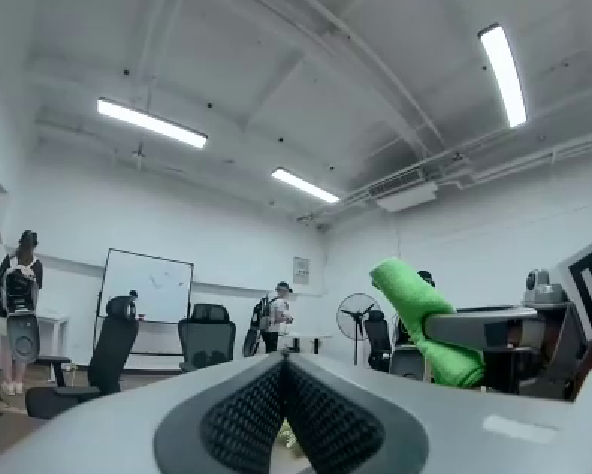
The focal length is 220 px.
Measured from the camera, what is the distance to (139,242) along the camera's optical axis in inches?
108.35

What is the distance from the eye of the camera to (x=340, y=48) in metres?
1.783

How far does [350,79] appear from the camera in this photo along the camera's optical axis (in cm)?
207.1

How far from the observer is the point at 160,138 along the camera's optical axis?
2.656m

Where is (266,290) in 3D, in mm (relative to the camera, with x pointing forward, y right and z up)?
(3950, -520, -970)

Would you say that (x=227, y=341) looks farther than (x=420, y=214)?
No

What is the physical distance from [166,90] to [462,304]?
4730 millimetres

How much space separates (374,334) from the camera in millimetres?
2946

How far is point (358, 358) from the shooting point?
11.863ft

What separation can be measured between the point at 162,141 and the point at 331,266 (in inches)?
154.90

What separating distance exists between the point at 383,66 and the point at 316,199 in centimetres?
267.6

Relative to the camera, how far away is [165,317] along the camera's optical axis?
2.626 m

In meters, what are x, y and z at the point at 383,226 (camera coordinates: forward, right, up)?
(4.142, 1.653, 0.204)

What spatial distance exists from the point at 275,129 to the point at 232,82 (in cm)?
84.5

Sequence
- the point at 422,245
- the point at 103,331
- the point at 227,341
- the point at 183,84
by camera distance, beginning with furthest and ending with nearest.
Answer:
the point at 422,245 → the point at 183,84 → the point at 227,341 → the point at 103,331

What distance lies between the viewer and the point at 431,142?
9.624ft

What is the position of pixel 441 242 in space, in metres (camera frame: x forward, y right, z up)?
(3.272, 2.316, -0.080)

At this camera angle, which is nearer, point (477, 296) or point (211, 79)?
point (211, 79)

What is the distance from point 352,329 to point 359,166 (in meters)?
2.660

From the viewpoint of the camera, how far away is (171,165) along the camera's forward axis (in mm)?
3013

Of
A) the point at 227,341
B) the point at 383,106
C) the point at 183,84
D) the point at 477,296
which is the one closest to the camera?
the point at 227,341

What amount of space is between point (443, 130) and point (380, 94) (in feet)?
4.198
